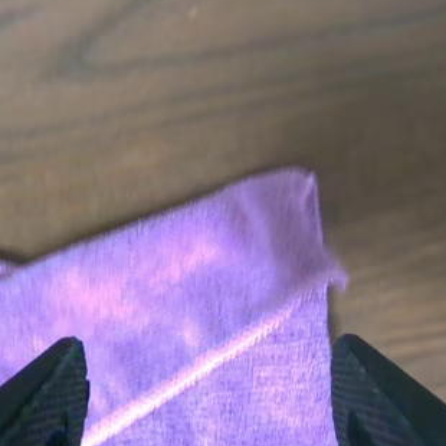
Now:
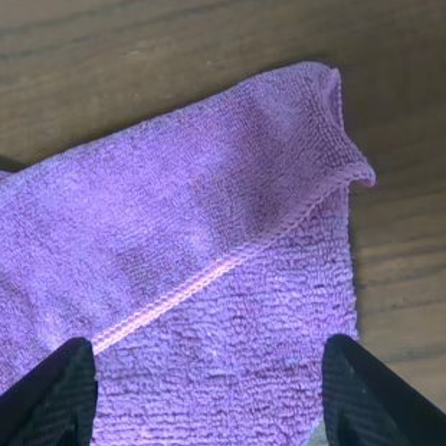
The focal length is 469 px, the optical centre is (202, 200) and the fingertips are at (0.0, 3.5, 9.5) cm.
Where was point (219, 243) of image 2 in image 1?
[208, 340]
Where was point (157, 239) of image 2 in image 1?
[152, 334]
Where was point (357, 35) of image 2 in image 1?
[332, 143]
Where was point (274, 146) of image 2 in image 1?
[257, 249]
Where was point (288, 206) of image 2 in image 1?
[272, 304]
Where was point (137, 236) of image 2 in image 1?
[133, 331]
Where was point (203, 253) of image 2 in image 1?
[194, 349]
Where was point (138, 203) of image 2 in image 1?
[135, 300]
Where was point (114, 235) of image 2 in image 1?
[112, 330]
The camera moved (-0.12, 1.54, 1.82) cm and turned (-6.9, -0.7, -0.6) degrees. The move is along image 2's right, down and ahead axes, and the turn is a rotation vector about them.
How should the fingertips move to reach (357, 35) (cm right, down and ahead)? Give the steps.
Same point in image 1: (332, 143)
Lens distortion: small
Corrected for the turn = (332, 143) rotated by (6.9, 0.7, 0.6) degrees = (342, 86)
Parallax in y = 86 - 35 = 51 px
Pixels from centre = 86 - 200 = -114 px
Depth = (focal length * move down - pixels from centre * move ahead) / parallax = (469 * 1.54 - (-114) * 1.82) / 51 = (722.26 - (-207.48)) / 51 = 929.74 / 51 = 18.2 cm
Right of the camera = (x - centre x) * depth / focal length = (357 - 202) * 18.2 / 469 = 6.0 cm
Down from the camera = (y - centre y) * depth / focal length = (35 - 200) * 18.2 / 469 = -6.4 cm
Offset = (right, down, depth) - fingertips = (6.0, -6.4, 18.2) - (0.0, 3.5, 9.5) = (6.0, -9.9, 8.7) cm
Is that point where the fingertips would close? no
